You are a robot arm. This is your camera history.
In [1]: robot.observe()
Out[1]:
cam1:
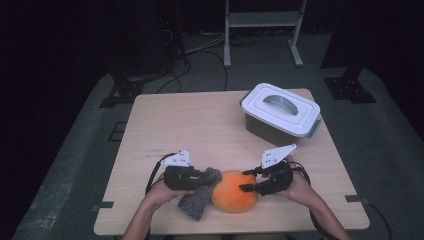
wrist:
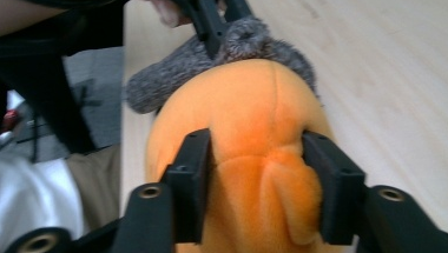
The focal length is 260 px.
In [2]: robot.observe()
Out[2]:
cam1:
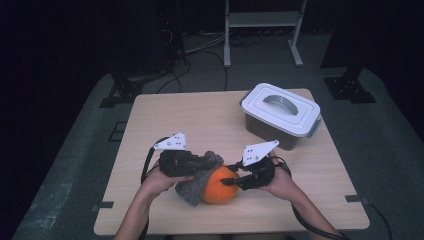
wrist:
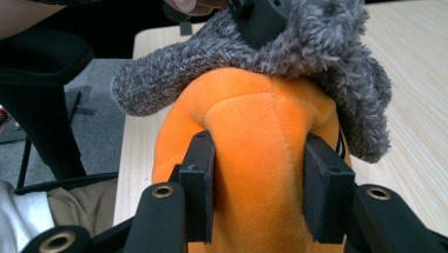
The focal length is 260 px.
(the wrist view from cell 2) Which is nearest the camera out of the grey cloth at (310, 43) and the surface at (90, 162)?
grey cloth at (310, 43)

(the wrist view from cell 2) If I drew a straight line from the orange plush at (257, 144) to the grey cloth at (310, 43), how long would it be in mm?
38

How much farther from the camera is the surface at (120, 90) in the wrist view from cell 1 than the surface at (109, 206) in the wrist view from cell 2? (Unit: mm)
1029

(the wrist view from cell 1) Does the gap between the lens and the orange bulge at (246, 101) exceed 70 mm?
Yes.

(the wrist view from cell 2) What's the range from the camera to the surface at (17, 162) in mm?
1097

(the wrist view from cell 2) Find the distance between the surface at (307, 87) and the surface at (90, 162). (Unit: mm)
1170

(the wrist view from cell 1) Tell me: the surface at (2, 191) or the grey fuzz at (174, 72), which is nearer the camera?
grey fuzz at (174, 72)

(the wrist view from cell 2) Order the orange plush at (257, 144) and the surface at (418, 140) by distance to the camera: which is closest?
orange plush at (257, 144)

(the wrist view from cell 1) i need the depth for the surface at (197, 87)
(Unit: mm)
133

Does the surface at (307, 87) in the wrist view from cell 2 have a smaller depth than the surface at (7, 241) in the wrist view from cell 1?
Yes.

